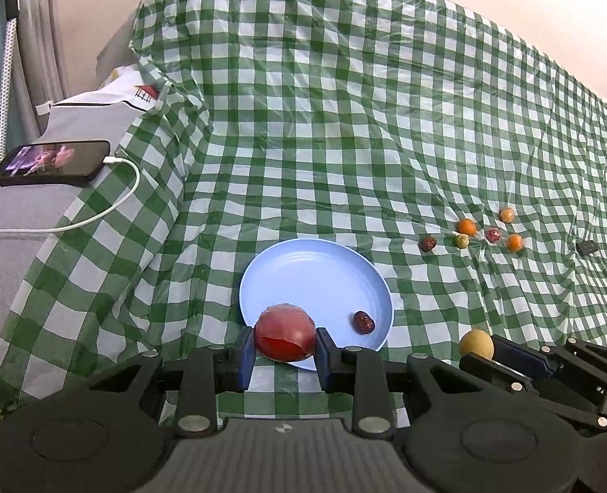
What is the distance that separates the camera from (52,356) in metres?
0.162

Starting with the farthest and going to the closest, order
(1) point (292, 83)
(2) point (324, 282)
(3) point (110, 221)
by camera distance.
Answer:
1. (1) point (292, 83)
2. (2) point (324, 282)
3. (3) point (110, 221)

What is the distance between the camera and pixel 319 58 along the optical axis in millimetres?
575

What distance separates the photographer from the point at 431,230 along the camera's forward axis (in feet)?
1.796

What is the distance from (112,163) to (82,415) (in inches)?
13.31

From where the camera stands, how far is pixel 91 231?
0.852 ft

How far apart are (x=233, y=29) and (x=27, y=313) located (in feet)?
2.060

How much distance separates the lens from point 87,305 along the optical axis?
0.706ft

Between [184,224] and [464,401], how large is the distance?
0.455 m

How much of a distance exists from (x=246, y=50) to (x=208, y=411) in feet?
2.201

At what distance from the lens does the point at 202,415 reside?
5.9 cm

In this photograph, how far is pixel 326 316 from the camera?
0.386 metres

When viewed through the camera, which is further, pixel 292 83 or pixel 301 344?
pixel 292 83

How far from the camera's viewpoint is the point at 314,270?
43.3 centimetres

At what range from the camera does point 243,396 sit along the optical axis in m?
0.297

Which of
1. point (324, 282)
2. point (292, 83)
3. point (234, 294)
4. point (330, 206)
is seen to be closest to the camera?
point (234, 294)

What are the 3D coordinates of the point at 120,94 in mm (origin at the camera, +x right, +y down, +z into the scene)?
(-300, -259, 395)

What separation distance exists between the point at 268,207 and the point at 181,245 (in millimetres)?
166

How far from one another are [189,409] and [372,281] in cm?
38.4

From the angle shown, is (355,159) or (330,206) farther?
(355,159)

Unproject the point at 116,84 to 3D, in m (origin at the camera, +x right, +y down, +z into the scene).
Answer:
(-0.329, -0.297, 0.414)

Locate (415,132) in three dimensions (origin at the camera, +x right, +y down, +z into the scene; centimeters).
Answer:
(26.5, -26.7, 64.8)

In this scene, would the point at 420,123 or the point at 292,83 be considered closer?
the point at 292,83
